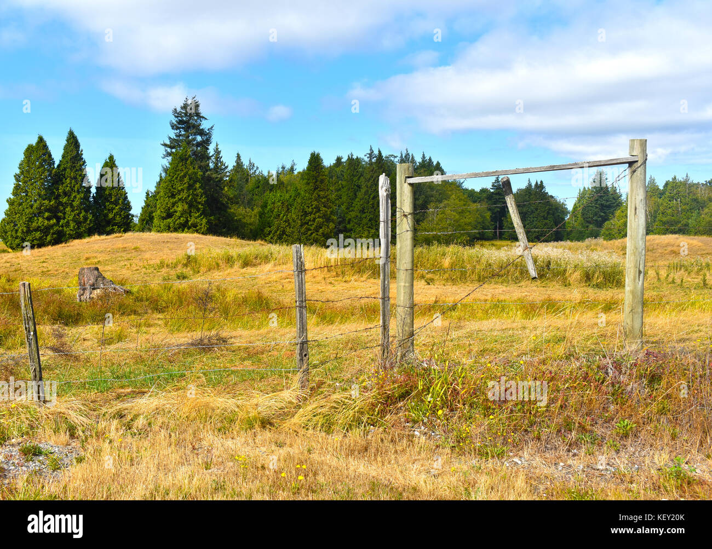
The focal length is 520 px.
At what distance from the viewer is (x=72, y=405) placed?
5047 mm

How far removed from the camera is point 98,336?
9781 mm

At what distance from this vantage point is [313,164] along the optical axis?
43.8 m

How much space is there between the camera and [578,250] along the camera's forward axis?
20.4 metres

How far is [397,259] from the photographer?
5.59 m

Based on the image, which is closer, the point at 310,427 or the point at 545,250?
the point at 310,427

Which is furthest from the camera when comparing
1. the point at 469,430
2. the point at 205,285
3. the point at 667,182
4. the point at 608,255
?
the point at 667,182

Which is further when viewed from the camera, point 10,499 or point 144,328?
point 144,328

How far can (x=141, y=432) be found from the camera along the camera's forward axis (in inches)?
181

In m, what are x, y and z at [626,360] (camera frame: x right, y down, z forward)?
(2.65, 0.85, 5.08)

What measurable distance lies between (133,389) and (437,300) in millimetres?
7776

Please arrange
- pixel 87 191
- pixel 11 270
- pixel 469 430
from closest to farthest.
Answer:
pixel 469 430 < pixel 11 270 < pixel 87 191

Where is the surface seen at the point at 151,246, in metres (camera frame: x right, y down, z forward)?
(-10.56, -1.47, 26.81)

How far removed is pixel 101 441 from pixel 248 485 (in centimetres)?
167

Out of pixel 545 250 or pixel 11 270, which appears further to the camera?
pixel 11 270

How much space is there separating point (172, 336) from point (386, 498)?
7315 millimetres

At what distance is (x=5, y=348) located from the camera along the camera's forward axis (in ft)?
29.2

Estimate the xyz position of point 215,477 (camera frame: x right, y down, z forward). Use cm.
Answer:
(-99, 142, 364)

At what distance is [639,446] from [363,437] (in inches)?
88.1

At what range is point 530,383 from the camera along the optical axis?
15.8 feet

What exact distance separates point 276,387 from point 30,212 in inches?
1614

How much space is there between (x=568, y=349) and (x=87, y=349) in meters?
7.50

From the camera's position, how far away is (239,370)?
22.6 ft
